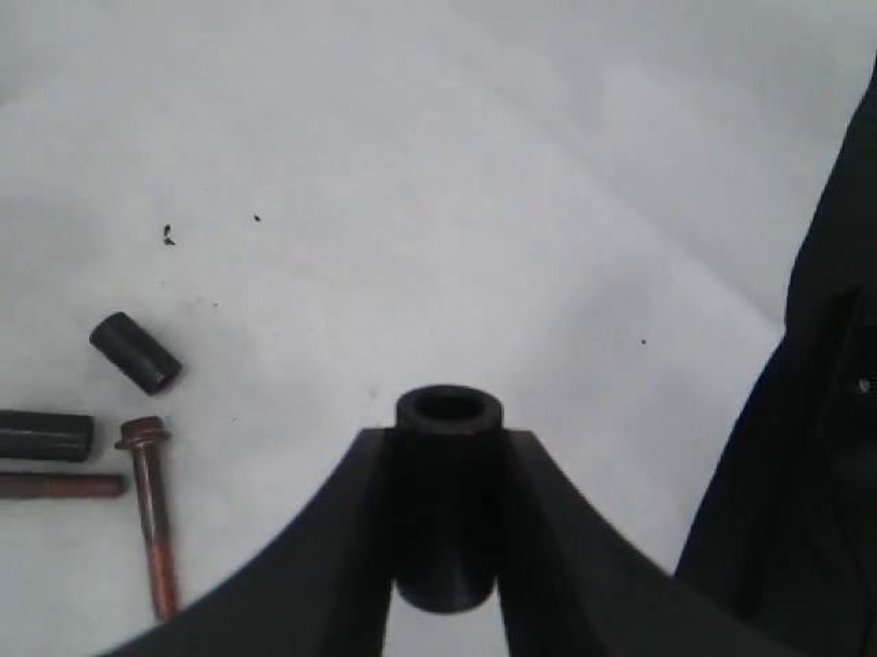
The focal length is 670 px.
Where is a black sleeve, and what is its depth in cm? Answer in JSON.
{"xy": [447, 535], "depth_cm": 10.5}
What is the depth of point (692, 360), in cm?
37.6
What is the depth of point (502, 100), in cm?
40.0
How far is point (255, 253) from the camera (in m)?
0.313
